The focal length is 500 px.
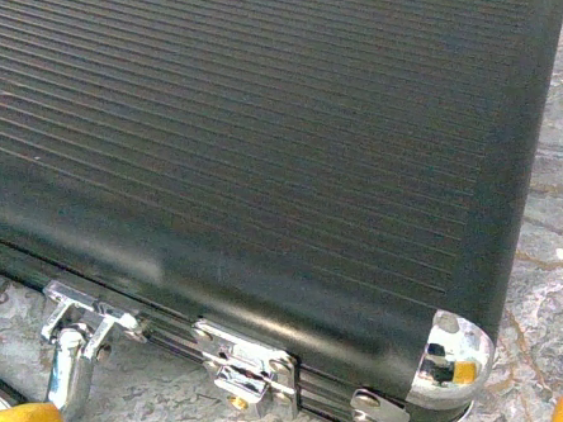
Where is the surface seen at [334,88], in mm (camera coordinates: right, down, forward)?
(16, -36, 148)

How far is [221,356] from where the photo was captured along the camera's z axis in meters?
0.122

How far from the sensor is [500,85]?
0.149 metres

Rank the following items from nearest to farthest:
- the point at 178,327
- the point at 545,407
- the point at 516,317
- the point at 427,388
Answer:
the point at 427,388
the point at 178,327
the point at 545,407
the point at 516,317

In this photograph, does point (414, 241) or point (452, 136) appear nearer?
point (414, 241)

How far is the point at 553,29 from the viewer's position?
0.173m

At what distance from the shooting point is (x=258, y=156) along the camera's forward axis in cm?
12.9

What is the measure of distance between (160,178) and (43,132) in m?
0.039

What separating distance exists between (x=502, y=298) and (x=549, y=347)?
7.0cm

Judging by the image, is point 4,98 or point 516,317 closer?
point 4,98

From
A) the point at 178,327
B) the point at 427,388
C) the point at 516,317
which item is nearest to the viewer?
the point at 427,388

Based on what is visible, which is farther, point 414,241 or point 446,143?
point 446,143

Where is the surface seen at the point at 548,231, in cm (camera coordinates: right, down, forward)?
(10.8, 0.8, 19.4)

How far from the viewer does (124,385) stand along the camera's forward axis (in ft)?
0.518

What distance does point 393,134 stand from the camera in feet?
0.438

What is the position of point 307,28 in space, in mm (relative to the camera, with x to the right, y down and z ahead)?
(9, -61, 170)

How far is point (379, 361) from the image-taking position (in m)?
0.098

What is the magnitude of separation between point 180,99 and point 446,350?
0.325 ft

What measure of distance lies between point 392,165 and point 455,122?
0.086ft

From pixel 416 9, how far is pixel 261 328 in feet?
0.430

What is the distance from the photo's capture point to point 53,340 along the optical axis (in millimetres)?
141

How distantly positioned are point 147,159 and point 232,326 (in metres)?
0.049

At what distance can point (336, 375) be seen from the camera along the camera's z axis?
0.105 meters
